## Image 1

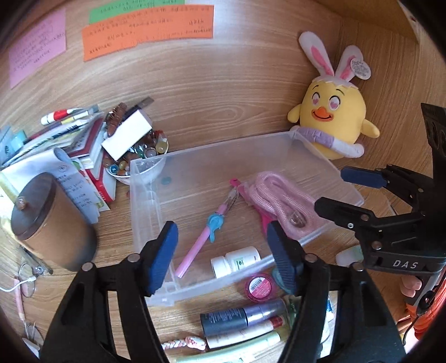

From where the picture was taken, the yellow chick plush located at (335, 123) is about 10.0 inches away.
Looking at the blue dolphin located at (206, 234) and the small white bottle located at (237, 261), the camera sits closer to the small white bottle.
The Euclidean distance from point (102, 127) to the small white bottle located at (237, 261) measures 10.1 inches.
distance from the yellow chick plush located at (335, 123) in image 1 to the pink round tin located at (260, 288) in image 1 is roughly 11.5 inches
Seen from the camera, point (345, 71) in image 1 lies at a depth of 9.3 inches.
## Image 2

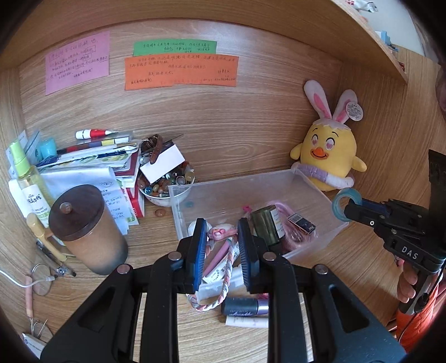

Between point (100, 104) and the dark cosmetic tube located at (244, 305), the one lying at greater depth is point (100, 104).
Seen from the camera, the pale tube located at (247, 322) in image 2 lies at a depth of 6.2 inches.
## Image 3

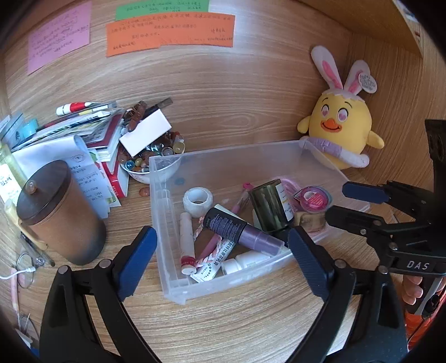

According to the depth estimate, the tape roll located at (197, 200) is 9.3 inches from the camera.
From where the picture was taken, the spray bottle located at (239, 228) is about 6.6 inches away.
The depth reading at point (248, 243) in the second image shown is 3.4 inches.
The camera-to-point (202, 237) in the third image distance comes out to 8.0 inches.
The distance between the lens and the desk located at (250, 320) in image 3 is 5.4 inches.
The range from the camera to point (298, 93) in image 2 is 13.8 inches.
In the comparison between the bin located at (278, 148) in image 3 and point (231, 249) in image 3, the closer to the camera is point (231, 249) in image 3.
